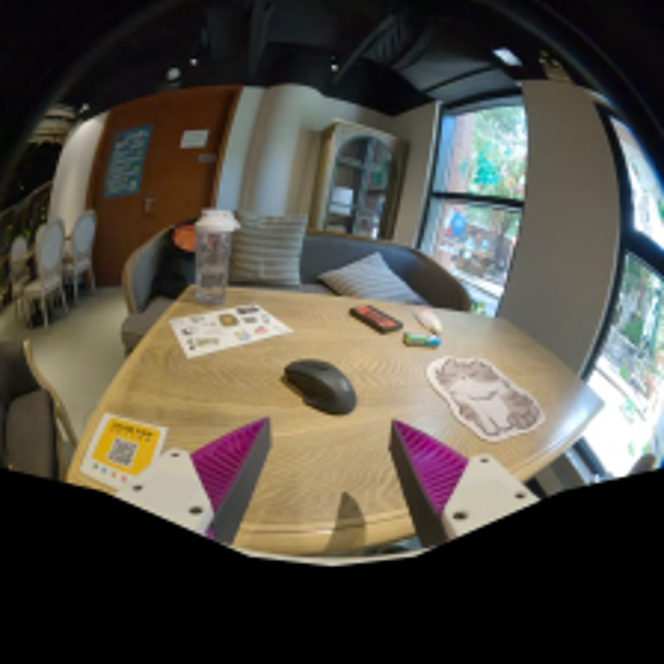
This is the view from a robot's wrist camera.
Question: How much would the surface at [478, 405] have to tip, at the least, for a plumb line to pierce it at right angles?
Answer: 1 deg.

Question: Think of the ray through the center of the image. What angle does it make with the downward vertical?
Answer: 64 deg.

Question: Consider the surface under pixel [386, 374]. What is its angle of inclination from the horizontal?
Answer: 0 deg.

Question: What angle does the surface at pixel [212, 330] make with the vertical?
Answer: 88 deg.

